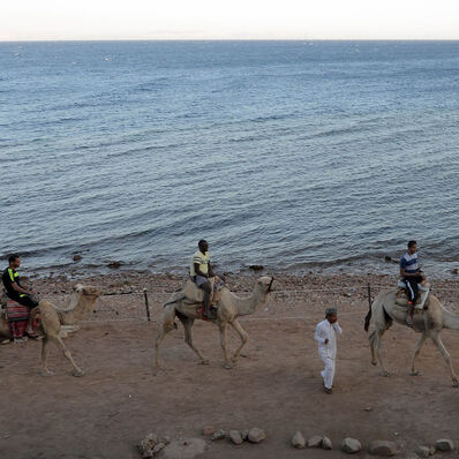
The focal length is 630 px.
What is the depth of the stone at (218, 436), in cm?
1145.3
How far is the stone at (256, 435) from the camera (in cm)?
1128.9
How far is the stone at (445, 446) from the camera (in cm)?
1077.3
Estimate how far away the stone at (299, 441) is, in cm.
1110.9
